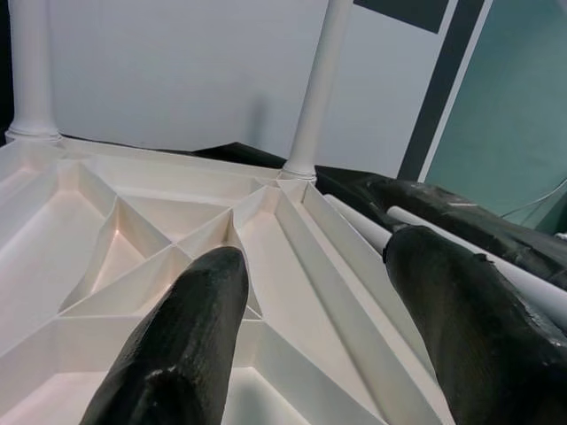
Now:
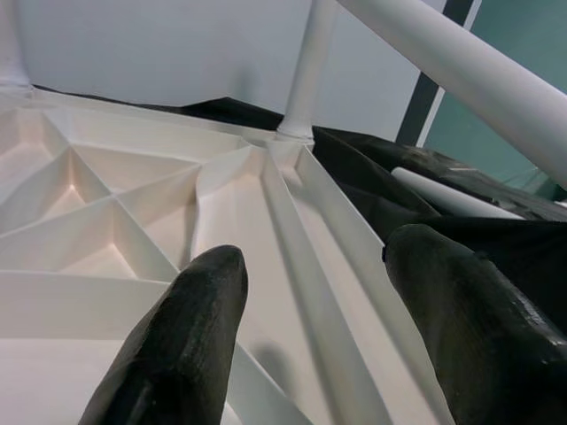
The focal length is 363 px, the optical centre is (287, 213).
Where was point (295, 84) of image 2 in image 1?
[302, 132]
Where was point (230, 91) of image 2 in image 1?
[239, 134]
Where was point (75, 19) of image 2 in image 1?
[100, 73]
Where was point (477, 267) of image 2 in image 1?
on the gripper
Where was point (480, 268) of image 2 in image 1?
on the gripper
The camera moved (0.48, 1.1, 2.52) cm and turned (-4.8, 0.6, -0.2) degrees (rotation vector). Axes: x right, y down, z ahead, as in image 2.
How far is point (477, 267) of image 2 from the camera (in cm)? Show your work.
Same point in image 1: it moves with the camera, so can't triangulate
Depth ≈ 7.1 cm
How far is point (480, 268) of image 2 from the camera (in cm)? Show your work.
Same point in image 1: it moves with the camera, so can't triangulate
Depth ≈ 7.1 cm
